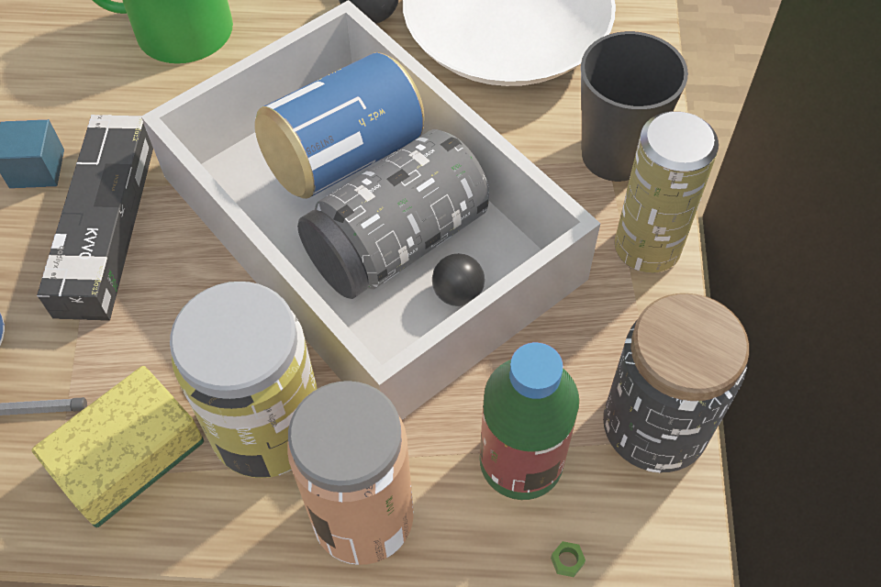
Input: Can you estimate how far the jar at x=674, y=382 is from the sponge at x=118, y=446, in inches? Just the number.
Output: 14.3
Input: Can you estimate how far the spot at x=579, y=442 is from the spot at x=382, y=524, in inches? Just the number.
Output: 6.8
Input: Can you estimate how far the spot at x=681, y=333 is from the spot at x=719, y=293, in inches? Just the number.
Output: 44.9
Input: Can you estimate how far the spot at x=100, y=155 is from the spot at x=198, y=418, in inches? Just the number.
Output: 11.0
